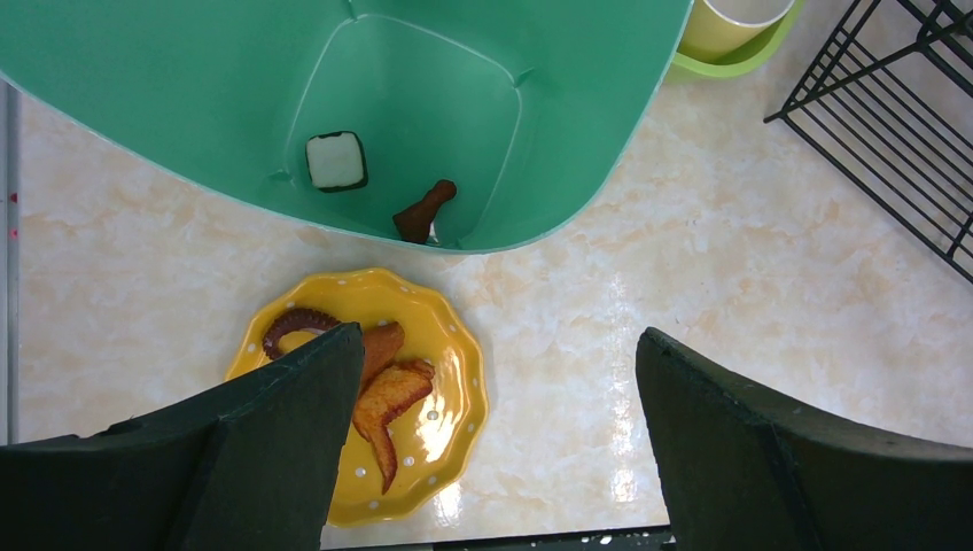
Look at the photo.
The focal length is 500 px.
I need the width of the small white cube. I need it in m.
The small white cube: about 0.043 metres.
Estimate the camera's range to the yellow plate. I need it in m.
That's 0.388 metres.
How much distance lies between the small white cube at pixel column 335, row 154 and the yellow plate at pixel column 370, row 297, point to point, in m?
They're about 0.115 metres apart.
